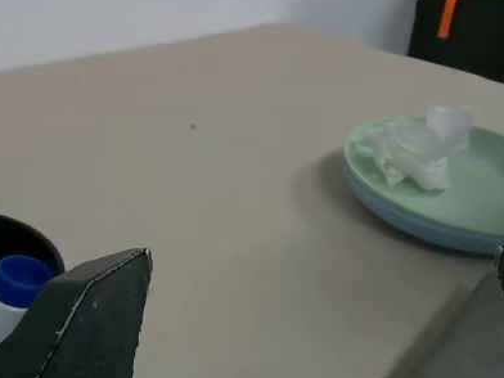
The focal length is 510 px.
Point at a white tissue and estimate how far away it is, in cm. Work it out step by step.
Position in the image: (406, 148)
Edges: (362, 138), (463, 151)
Apparent span = √((463 - 362)² + (151 - 138)²) = 102 px
True span ≈ 8.7 cm
Depth = focal length × true span / apparent span = 510 × 8.7 / 102 = 43.5 cm
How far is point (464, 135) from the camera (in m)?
0.423
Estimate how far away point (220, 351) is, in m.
0.250
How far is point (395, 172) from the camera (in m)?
0.401
